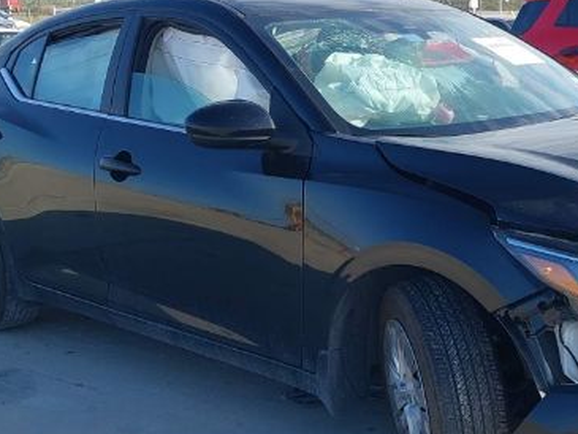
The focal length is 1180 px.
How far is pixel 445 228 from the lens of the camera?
3507 millimetres

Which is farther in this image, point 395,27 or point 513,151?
point 395,27

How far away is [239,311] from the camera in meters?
4.40

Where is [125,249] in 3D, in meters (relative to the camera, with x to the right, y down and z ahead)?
(-0.66, 0.14, 4.93)

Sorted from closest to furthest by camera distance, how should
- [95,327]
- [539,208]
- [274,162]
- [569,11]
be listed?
[539,208], [274,162], [95,327], [569,11]

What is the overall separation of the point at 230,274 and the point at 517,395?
128 centimetres

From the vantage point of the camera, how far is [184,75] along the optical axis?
4.80 metres

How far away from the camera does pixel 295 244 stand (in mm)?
4084

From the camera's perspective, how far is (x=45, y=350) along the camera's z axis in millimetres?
5843

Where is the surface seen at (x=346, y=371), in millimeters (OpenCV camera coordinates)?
(193, 527, 4013)

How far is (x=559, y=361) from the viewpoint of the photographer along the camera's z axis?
10.5ft

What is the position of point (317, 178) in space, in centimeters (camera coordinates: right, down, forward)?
(10, -13, 401)

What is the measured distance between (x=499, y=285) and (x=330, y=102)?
3.79 ft

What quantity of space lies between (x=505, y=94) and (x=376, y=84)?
22.5 inches

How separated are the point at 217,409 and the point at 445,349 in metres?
1.61

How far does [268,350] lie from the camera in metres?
4.30

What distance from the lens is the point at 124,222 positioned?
16.1 ft

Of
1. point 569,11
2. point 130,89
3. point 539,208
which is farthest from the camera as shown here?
point 569,11

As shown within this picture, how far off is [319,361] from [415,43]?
1389mm

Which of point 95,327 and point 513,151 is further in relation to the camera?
point 95,327

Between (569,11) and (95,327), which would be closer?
(95,327)

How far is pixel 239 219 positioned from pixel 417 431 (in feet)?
3.44

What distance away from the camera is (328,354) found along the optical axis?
4.02 metres
